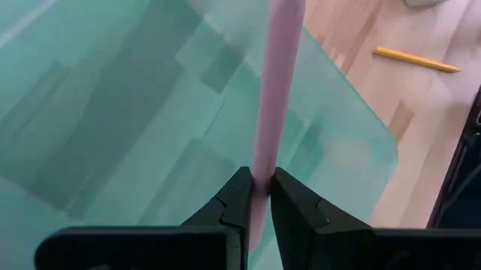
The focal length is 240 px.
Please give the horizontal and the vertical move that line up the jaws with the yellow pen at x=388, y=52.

15.2 cm to the right, 5.2 cm up.

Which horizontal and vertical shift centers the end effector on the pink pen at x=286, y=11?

0.3 cm to the right, 6.5 cm up.

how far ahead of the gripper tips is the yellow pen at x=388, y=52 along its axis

18.9 cm.

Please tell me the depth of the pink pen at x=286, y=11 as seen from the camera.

6.8 cm.

